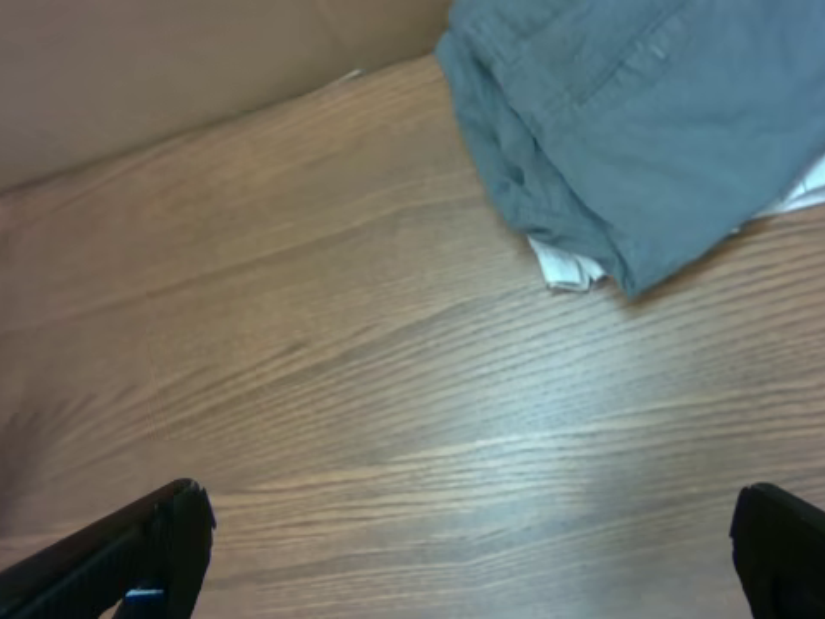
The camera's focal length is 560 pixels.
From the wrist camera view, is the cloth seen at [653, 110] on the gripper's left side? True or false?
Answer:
false
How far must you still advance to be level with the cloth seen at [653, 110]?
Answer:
34.7 centimetres
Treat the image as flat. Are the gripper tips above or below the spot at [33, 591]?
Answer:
above
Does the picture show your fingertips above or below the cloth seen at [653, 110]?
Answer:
below
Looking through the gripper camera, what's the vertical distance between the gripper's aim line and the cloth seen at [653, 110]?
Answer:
up by 3.4 centimetres
